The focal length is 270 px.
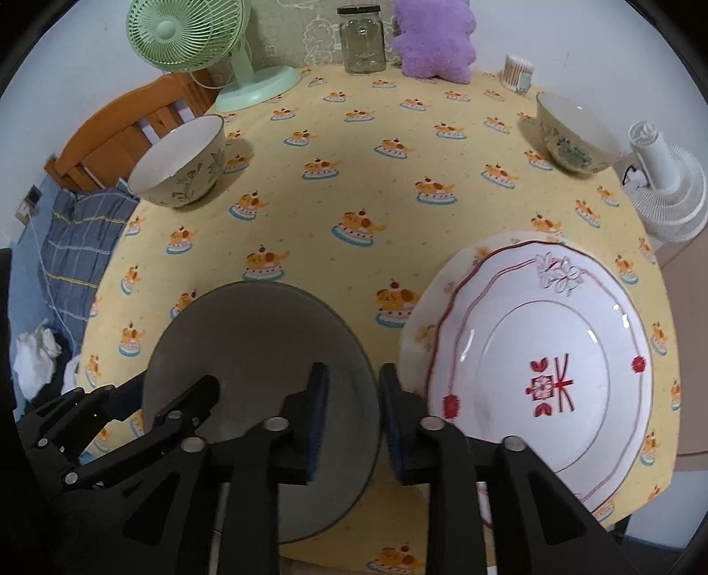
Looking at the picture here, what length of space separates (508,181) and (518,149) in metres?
0.075

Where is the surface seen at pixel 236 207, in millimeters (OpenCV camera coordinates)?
(-117, -96, 246)

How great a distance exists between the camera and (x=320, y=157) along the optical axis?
0.853 ft

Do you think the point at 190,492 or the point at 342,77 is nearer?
the point at 190,492

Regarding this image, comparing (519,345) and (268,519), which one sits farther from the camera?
(519,345)

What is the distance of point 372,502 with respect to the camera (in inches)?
5.49

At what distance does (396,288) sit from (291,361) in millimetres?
103

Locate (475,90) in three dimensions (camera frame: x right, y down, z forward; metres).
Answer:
(0.202, -0.348, 0.309)

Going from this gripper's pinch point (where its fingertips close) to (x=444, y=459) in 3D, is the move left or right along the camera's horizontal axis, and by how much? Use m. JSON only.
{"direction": "right", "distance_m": 0.023}

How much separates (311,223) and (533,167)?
25.6 centimetres

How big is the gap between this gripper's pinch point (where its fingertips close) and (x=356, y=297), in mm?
77

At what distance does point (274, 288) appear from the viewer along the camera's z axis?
0.122 m

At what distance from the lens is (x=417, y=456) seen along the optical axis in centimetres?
6.9

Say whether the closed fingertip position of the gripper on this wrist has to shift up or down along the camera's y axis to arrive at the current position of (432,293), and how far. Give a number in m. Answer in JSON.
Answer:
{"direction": "up", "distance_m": 0.042}

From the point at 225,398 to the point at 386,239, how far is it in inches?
6.37

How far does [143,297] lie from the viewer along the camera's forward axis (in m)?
0.220

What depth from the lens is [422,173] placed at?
0.236 meters

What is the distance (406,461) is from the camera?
67 mm

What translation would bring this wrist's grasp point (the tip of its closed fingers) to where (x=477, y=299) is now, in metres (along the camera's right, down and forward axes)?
(0.066, -0.039, 0.005)

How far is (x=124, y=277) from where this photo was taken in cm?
23.5

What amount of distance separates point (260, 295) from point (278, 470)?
8.2cm

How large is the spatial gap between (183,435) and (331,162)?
0.265m

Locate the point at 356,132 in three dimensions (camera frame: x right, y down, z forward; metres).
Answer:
(0.005, -0.199, 0.273)

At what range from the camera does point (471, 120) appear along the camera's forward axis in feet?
0.890

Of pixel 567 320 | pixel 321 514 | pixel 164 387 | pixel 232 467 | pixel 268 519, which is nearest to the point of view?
pixel 268 519

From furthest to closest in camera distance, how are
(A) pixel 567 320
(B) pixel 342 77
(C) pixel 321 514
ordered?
1. (B) pixel 342 77
2. (A) pixel 567 320
3. (C) pixel 321 514

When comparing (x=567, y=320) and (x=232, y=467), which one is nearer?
(x=232, y=467)
